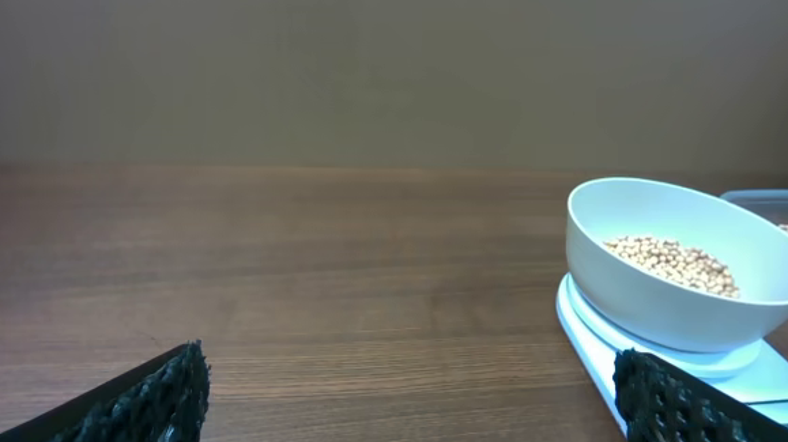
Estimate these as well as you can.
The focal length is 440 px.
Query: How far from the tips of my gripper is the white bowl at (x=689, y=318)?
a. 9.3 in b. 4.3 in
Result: a. 9.3 in
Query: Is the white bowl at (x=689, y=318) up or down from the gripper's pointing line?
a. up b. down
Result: b. down
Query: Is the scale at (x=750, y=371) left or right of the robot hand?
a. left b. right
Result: b. right
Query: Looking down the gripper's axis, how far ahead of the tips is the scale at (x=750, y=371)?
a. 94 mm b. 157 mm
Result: b. 157 mm
